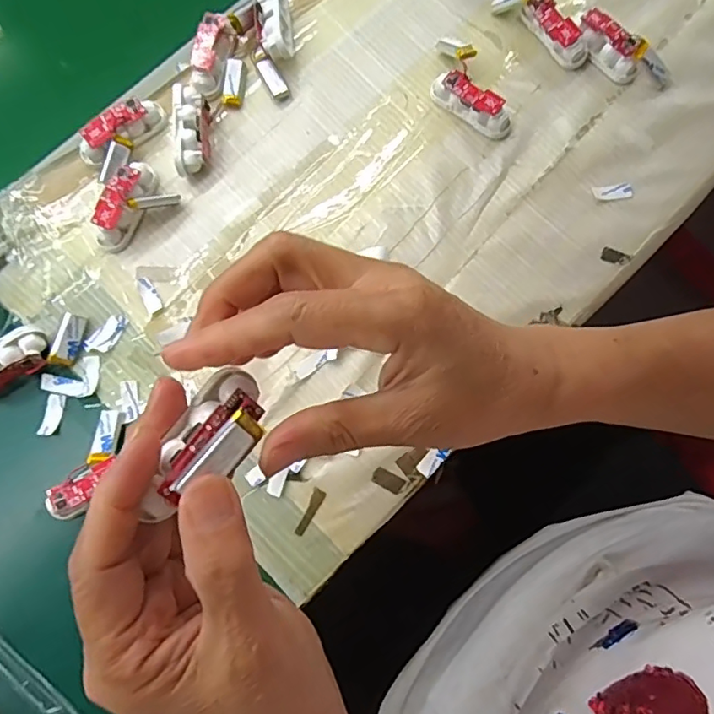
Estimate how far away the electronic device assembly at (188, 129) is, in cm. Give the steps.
Edges: (188, 84), (190, 177)
Real span ≈ 6.3 cm
Span in pixels = √((190 - 188)² + (177 - 84)²) = 93 px
Focal length ≈ 540 px
Distance from the camera = focal length · real span / span in pixels = 540 · 6.3 / 93 = 36.6 cm
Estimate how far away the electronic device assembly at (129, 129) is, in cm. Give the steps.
Edges: (79, 156), (160, 105)
Real span ≈ 6.5 cm
Span in pixels = √((160 - 79)² + (156 - 105)²) = 96 px
Distance from the camera = focal length · real span / span in pixels = 540 · 6.5 / 96 = 36.6 cm
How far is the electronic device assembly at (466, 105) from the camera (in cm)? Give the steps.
Edges: (435, 78), (511, 130)
Real span ≈ 6.4 cm
Span in pixels = √((511 - 435)² + (130 - 78)²) = 92 px
Distance from the camera = focal length · real span / span in pixels = 540 · 6.4 / 92 = 37.6 cm
